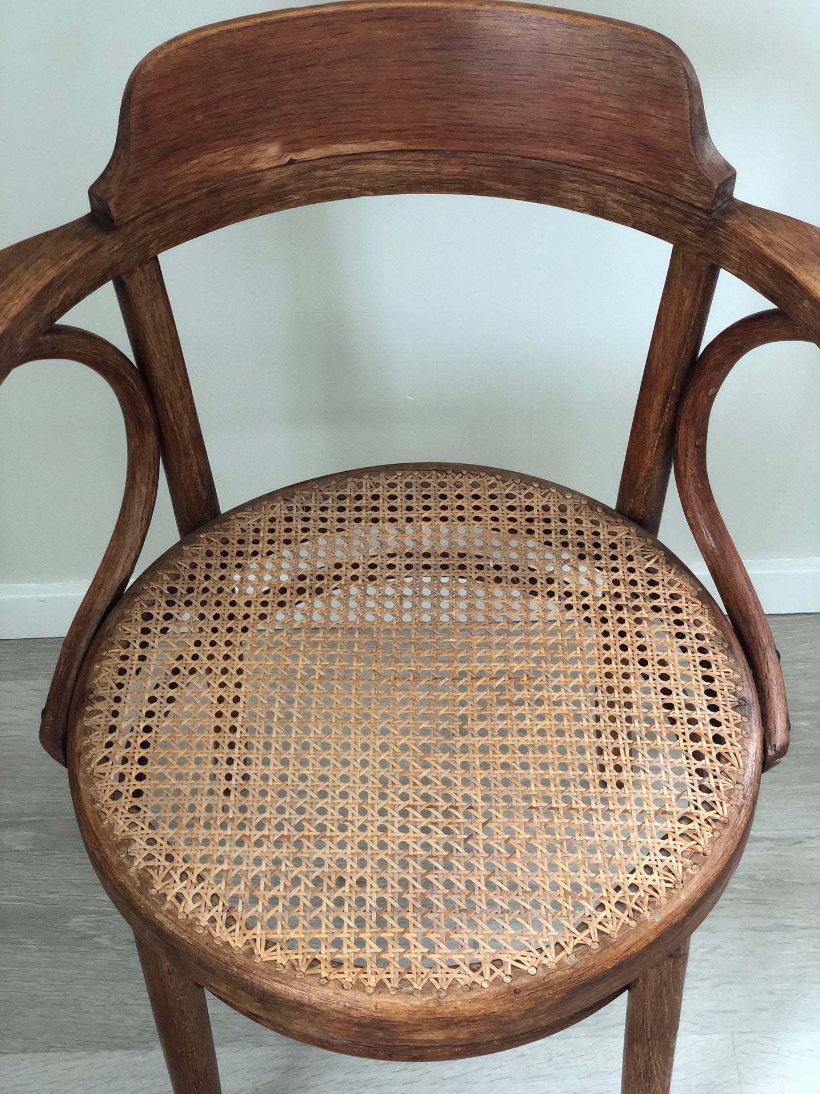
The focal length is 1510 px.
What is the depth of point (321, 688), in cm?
88.3
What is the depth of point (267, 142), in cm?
87.3
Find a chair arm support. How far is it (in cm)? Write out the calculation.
Position in the image: (714, 522)
Endpoints: (714, 342), (763, 768)
Size in pixels = √((763 − 714)² + (768 − 342)²) = 429 px
Actual size ≈ 25.2 cm
Distance = focal length × actual size ÷ size in pixels = 1510 × 25.2 ÷ 429 = 88.7 cm
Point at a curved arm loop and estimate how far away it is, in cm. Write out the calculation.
Position in the image: (125, 523)
Endpoints: (62, 763), (115, 349)
Size in pixels = √((115 − 62)² + (763 − 349)²) = 417 px
Actual size ≈ 24.8 cm
Distance = focal length × actual size ÷ size in pixels = 1510 × 24.8 ÷ 417 = 89.8 cm
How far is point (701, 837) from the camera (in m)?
0.800
